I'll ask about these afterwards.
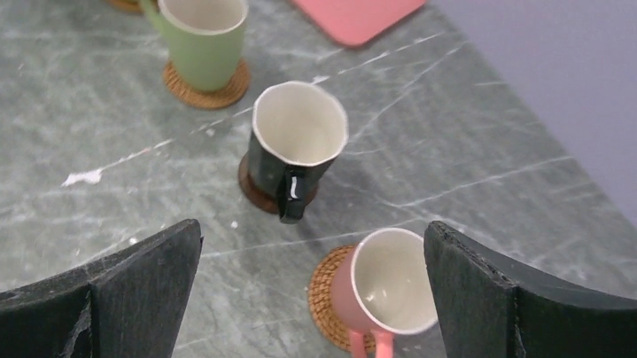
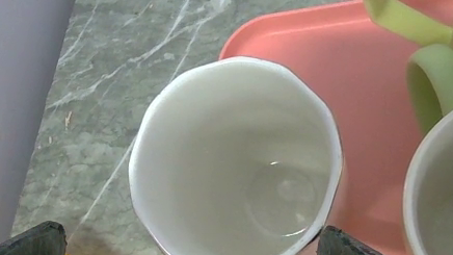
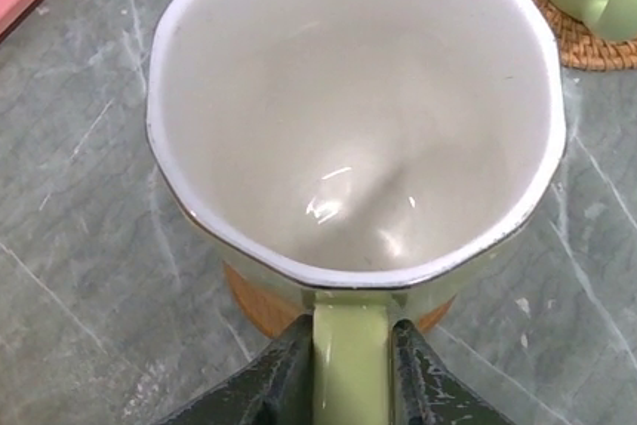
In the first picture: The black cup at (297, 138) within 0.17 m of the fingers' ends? no
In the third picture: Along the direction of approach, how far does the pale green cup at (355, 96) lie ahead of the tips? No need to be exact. 0.06 m
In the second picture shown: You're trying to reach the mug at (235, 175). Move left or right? right
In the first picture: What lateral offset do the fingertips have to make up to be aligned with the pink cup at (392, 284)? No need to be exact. 0.07 m to the right
